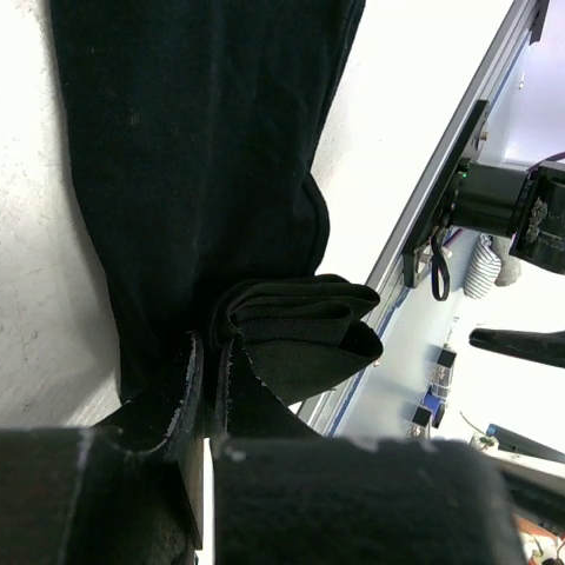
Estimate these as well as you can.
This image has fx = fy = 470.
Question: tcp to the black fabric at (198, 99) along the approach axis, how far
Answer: 4.2 cm

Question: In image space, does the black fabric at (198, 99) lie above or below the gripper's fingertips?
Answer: above

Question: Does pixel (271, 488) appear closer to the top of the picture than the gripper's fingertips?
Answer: no

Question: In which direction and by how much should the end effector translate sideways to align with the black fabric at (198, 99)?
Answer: left: 0.6 cm

